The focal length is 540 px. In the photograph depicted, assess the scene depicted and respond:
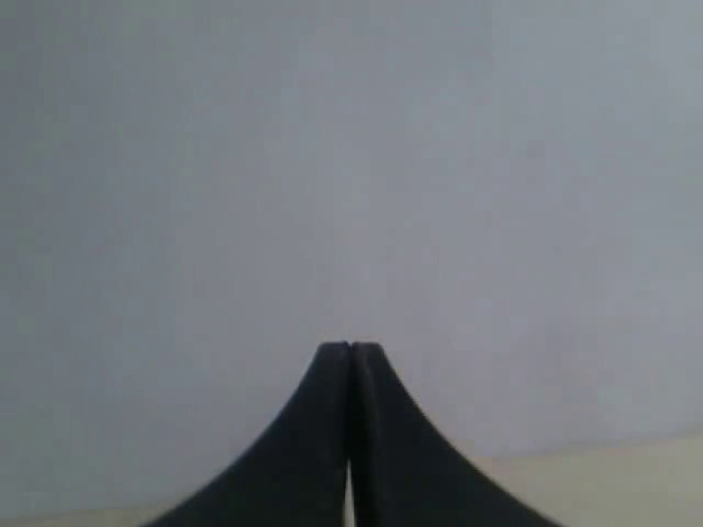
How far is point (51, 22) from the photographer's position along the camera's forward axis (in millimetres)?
528

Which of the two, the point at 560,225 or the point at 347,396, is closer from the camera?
the point at 347,396

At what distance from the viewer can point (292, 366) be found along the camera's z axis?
0.625 meters

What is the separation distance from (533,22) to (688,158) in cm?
21.2

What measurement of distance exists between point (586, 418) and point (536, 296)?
17.9 centimetres

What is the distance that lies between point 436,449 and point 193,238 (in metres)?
0.525

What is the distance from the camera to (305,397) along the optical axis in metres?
0.091

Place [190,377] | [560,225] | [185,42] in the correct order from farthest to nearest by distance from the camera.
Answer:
[190,377], [560,225], [185,42]

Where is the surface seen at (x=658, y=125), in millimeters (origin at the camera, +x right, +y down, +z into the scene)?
(308, -113, 545)

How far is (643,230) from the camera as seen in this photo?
0.576 meters

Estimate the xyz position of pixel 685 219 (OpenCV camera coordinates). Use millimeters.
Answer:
(353, -21, 574)

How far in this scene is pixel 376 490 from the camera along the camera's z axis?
0.218ft

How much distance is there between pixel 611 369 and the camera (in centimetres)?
63.2

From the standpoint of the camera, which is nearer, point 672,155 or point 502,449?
point 672,155

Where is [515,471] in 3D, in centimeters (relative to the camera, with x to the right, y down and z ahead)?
(19.5, 27.3, 64.2)

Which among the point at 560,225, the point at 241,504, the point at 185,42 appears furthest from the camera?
the point at 560,225

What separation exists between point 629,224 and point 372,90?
0.304 m

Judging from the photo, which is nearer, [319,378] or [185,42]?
[319,378]

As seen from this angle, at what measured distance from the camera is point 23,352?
615 millimetres

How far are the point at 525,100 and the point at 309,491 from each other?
531mm

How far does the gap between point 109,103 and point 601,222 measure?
1.691 ft

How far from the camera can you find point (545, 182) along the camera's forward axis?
55.7 centimetres

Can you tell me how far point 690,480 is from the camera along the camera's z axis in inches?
22.97
